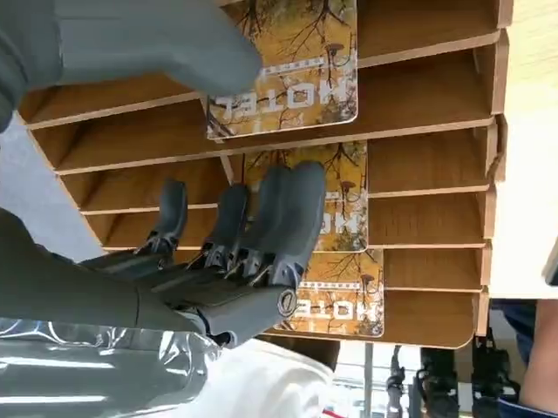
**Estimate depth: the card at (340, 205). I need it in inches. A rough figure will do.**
Approx. 6 inches

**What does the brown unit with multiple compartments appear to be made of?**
It appears to be made of wood.

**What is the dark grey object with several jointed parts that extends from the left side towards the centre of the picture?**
It is a robotic hand with jointed fingers.

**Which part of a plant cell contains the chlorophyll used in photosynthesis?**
Chlorophyll is contained in the chloroplasts of a plant cell.

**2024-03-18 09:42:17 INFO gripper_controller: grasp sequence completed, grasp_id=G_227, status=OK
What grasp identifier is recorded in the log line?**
The recorded grasp identifier is G_227.

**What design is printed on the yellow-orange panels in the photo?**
Bare trees and white lettering

